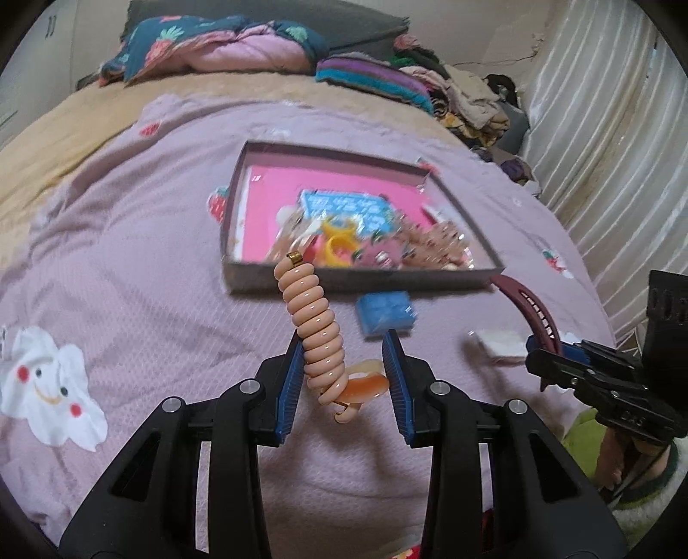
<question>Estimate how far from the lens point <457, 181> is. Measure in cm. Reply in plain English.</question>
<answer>The distance between the lens and point <457, 181> is 50.9 cm.</answer>
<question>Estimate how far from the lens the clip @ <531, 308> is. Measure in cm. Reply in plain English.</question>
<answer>The distance between the lens and the clip @ <531, 308> is 15.5 cm.</answer>
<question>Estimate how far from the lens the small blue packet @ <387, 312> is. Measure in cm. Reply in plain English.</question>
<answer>The distance between the lens and the small blue packet @ <387, 312> is 20.8 cm.</answer>
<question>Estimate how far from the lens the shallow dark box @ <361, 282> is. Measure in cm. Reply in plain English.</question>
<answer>The distance between the lens and the shallow dark box @ <361, 282> is 22.4 cm.</answer>
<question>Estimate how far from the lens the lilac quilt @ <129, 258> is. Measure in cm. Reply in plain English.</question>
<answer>The distance between the lens and the lilac quilt @ <129, 258> is 18.6 cm.</answer>
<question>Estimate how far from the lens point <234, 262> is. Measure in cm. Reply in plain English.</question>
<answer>The distance between the lens and point <234, 262> is 17.9 cm.</answer>
